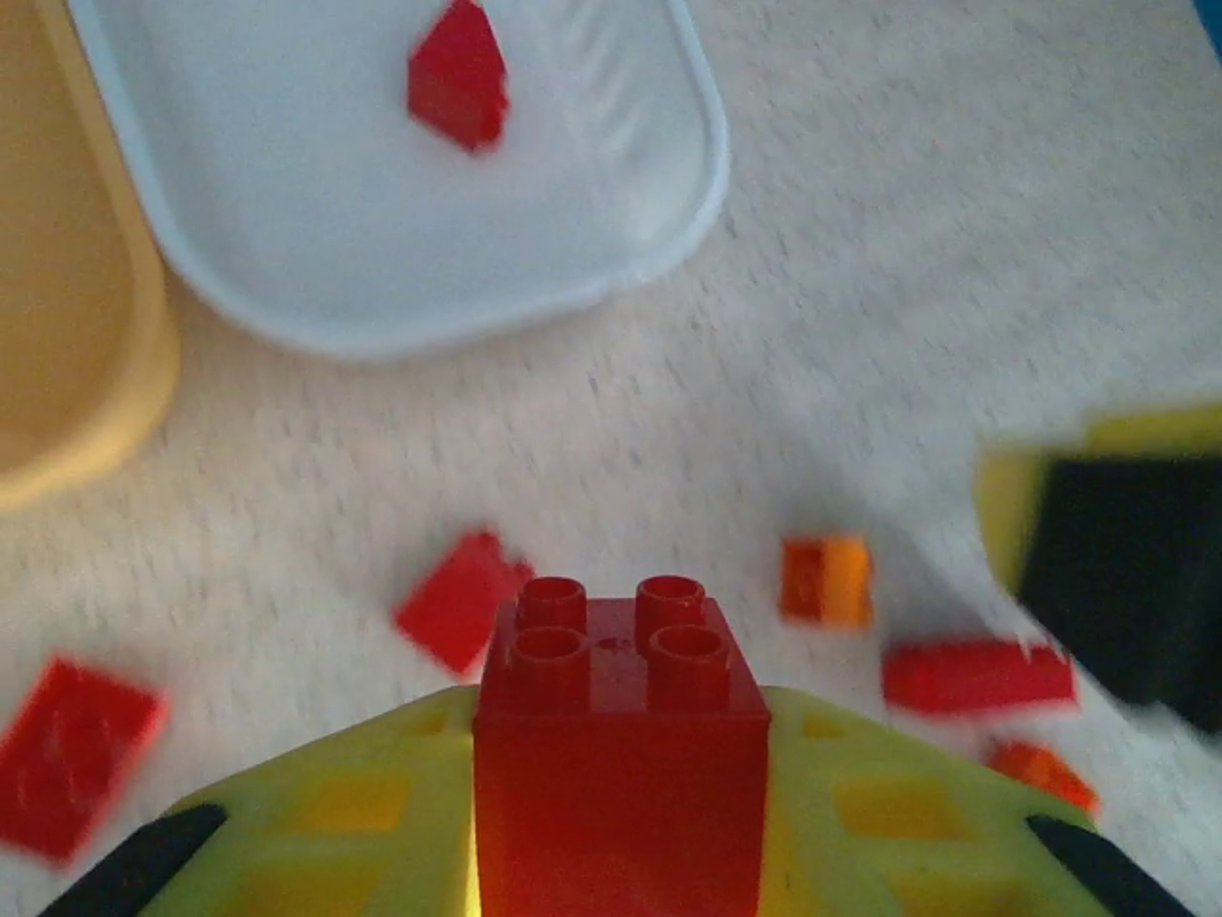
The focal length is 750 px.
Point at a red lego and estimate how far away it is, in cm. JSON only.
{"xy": [621, 715], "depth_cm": 7.1}
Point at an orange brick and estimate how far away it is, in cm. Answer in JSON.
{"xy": [825, 572], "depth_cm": 25.6}
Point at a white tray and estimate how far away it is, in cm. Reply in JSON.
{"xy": [333, 228], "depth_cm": 25.2}
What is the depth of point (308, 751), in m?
0.071
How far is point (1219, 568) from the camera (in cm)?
13.2
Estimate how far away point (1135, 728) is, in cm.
31.9
